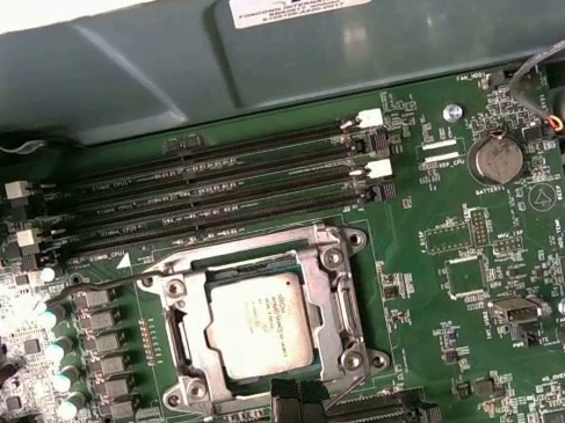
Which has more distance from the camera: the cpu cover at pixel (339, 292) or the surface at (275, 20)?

the cpu cover at pixel (339, 292)

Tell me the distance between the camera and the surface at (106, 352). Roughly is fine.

approximately 20 centimeters

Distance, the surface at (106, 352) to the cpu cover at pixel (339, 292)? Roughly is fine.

approximately 11 centimeters

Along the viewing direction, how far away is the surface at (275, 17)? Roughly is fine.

approximately 10 centimeters

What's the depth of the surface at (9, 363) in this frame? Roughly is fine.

approximately 20 centimeters

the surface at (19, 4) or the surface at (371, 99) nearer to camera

the surface at (19, 4)

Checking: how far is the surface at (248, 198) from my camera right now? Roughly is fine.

approximately 20 centimeters

